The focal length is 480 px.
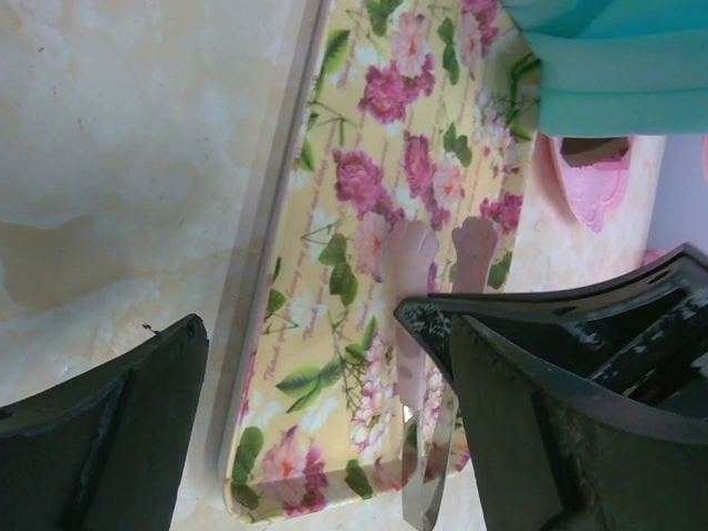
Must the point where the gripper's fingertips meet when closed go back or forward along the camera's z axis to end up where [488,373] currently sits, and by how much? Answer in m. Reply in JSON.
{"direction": "back", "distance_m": 0.034}

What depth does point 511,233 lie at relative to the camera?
1.151 ft

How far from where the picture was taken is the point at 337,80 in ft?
0.719

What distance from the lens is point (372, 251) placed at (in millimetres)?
249

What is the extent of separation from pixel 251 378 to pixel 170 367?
87 mm

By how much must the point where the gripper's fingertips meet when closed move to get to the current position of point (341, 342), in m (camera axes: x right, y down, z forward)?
(0.002, 0.019, 0.092)

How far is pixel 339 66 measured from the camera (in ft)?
0.717

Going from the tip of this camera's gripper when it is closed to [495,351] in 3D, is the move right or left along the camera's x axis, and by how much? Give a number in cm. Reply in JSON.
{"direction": "right", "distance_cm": 4.1}

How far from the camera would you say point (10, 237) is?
133 millimetres

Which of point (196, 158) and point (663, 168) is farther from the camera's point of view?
point (663, 168)

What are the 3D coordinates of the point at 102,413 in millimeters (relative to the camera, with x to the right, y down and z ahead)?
(-43, 25, 79)

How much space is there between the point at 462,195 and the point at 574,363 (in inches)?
5.85

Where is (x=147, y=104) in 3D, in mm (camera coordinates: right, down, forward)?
(-70, -55, 158)

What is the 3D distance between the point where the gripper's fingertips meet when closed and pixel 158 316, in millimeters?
66

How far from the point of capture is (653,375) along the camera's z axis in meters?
0.166

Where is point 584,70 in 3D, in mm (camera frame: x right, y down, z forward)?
(132, -112, 280)

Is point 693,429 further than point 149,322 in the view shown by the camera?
No

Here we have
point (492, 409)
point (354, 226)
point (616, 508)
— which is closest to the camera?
point (616, 508)

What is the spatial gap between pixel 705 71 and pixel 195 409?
0.261 m

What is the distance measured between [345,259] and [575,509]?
0.170 m

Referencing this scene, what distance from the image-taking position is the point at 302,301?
0.218m

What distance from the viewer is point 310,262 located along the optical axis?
0.718ft

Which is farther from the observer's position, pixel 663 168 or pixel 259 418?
pixel 663 168

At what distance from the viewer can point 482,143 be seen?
1.060ft

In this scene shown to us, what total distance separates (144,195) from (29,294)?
0.048 metres

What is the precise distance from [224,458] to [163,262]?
84 mm

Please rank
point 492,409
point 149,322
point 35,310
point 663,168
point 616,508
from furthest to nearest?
1. point 663,168
2. point 149,322
3. point 35,310
4. point 492,409
5. point 616,508
